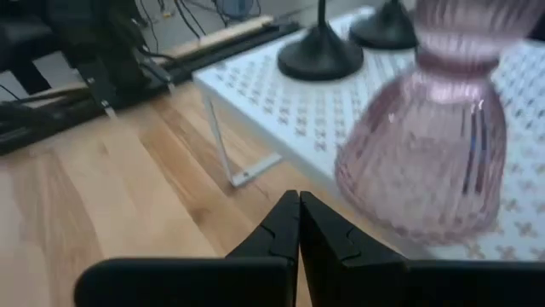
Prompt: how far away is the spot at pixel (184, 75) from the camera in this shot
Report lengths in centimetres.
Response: 51.0

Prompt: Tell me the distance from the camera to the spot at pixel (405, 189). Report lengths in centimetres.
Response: 11.3

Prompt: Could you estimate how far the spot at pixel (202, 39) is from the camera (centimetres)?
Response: 65.3

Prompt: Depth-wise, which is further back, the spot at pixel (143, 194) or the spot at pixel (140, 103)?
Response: spot at pixel (140, 103)

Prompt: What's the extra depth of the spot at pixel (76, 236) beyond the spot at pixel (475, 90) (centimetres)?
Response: 18.0

